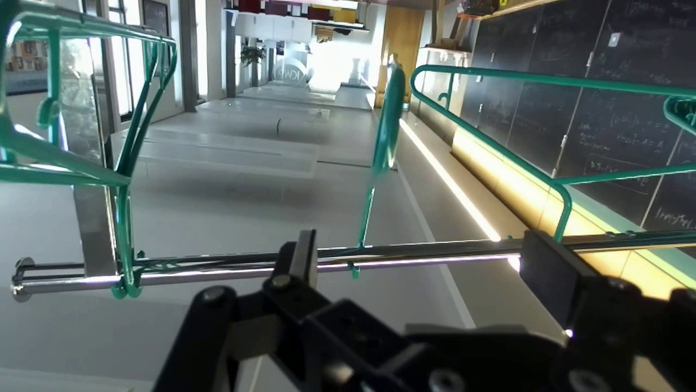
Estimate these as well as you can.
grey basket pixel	Not in the image.
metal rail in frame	True.
